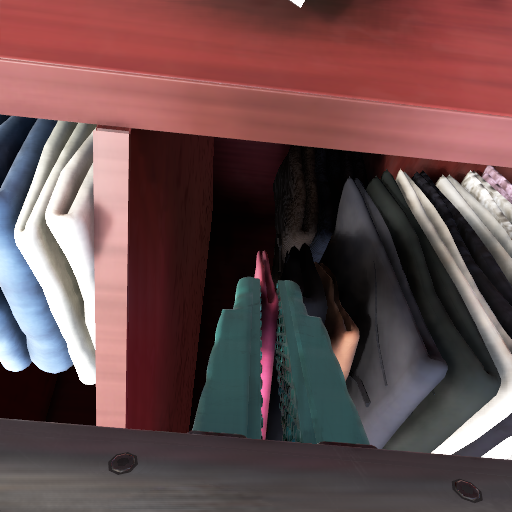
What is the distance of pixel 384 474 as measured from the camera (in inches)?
2.70

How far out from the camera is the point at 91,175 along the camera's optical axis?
0.716ft

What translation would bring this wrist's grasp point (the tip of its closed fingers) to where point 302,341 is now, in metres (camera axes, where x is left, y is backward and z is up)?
(-0.011, 0.070, -0.007)

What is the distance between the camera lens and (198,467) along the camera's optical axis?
0.066 m

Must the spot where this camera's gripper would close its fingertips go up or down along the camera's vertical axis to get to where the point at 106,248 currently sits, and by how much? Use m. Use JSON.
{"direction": "up", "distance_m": 0.027}

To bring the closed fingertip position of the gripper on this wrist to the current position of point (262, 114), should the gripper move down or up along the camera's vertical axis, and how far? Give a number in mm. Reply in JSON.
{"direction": "up", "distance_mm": 94}

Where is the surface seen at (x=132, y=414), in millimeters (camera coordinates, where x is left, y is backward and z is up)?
(84, -267, -108)

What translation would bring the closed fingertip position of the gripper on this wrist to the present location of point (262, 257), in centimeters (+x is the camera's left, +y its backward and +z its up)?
(0.0, -12.9, 2.2)

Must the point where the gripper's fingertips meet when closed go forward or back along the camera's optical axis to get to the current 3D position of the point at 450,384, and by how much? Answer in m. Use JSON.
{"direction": "forward", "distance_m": 0.021}

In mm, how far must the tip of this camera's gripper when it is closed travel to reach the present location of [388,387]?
105

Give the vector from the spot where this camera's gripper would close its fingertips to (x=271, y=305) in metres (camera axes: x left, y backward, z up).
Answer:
(-0.001, 0.031, 0.001)

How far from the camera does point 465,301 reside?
0.257m

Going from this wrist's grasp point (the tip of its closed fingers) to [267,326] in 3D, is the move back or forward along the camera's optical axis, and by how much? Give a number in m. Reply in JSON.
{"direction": "back", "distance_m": 0.031}

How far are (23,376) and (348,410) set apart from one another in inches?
34.77

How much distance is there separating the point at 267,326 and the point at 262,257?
0.163m

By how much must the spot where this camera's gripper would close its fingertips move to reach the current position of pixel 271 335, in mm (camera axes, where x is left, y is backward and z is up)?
(-1, 31, -12)

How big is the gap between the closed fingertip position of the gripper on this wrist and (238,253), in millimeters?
1001

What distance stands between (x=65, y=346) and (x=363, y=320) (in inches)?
8.95

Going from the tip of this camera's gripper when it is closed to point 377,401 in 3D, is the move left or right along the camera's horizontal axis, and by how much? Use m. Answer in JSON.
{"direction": "right", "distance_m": 0.073}

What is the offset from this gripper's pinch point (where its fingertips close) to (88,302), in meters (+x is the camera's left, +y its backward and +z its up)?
(0.109, -0.034, -0.005)
